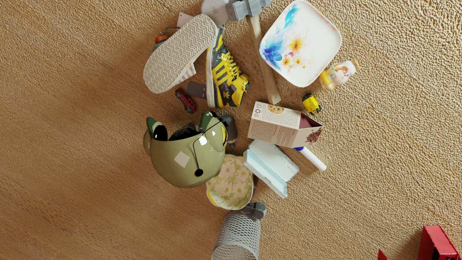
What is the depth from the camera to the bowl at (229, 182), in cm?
111.5
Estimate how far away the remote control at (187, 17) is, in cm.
94.8
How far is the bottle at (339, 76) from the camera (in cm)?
90.9
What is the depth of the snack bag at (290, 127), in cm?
99.1
